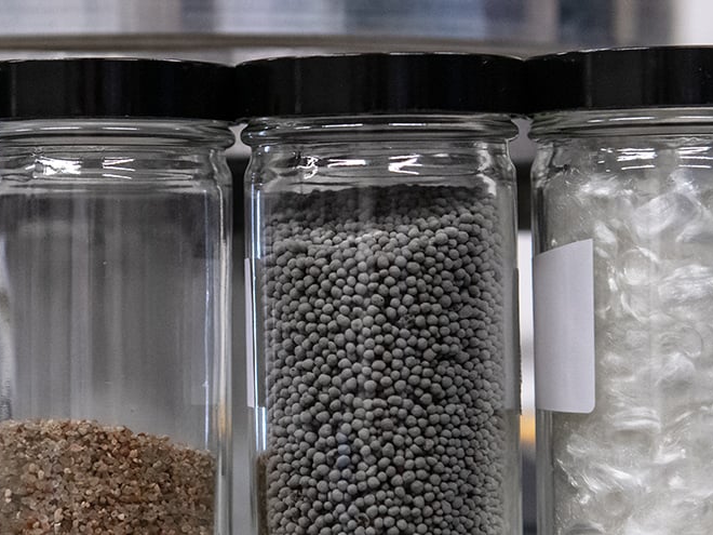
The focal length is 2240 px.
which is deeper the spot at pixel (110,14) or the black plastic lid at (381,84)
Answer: The spot at pixel (110,14).
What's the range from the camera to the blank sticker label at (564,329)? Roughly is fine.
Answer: 42 centimetres.
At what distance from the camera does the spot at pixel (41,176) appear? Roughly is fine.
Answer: 42 centimetres.
